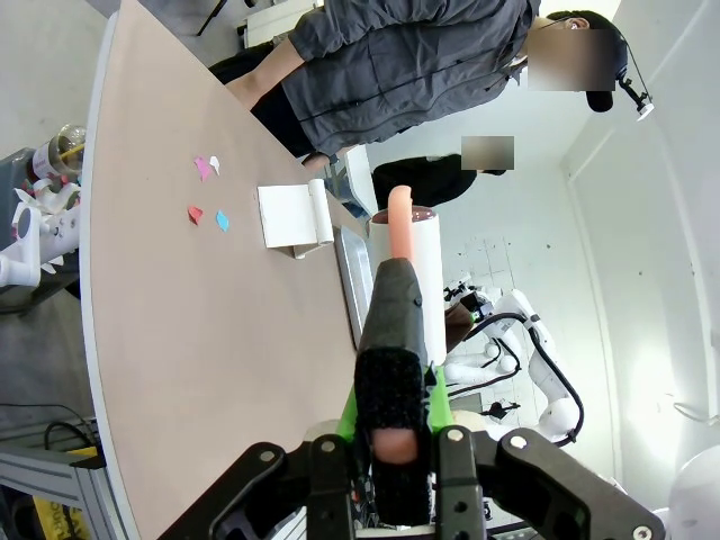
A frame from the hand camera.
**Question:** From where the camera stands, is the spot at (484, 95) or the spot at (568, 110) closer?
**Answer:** the spot at (484, 95)

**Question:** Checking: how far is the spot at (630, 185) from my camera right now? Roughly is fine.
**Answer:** ~258 centimeters

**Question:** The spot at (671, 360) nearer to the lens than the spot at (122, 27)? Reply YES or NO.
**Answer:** NO

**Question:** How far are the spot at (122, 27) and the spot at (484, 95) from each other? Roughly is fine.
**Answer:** ~81 centimeters

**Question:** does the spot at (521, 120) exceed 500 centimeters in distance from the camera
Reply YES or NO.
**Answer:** NO

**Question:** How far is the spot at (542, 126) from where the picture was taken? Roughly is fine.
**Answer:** ~330 centimeters

